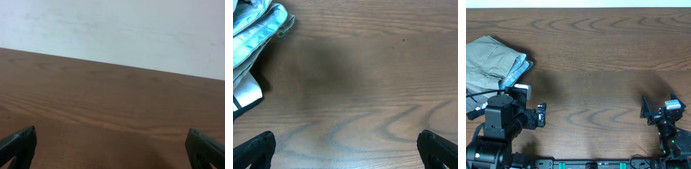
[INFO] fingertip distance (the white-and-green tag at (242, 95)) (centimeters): 22
